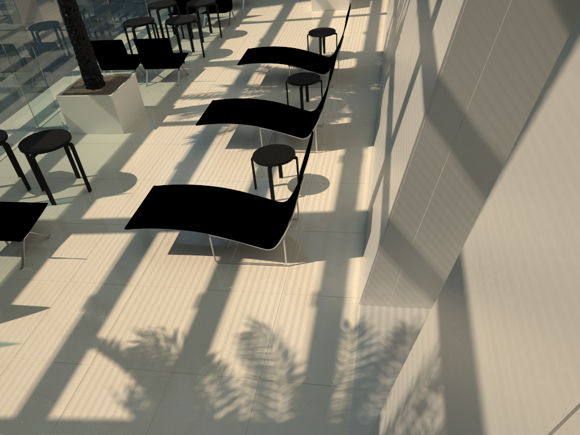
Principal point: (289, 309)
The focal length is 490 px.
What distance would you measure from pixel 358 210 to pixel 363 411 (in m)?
2.98

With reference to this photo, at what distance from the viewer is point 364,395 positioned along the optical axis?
4.18 m

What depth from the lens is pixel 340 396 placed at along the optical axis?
13.7ft

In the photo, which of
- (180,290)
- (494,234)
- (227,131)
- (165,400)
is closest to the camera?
(494,234)

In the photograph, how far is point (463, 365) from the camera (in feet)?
5.51

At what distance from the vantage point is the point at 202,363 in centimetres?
456

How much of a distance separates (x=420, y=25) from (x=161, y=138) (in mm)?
4699

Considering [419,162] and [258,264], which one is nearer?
[419,162]

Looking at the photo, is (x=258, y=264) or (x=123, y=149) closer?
(x=258, y=264)

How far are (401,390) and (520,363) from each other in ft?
3.94

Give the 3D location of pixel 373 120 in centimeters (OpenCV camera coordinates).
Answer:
(136, -308, 804)

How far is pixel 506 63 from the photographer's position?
128 inches

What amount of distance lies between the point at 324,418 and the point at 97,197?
4822mm

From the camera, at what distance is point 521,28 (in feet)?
10.1

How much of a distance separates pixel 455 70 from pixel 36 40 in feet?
27.1

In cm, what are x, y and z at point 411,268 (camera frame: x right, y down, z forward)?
(112, -37, 454)

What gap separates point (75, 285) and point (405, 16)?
18.5 ft

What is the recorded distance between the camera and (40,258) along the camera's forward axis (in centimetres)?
596

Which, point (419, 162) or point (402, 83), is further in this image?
point (402, 83)

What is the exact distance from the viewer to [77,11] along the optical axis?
7619 mm

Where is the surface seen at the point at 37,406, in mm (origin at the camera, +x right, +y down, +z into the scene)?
(-2224, 855, 4352)

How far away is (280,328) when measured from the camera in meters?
4.81

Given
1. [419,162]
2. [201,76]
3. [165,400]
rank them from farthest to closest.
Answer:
[201,76], [165,400], [419,162]
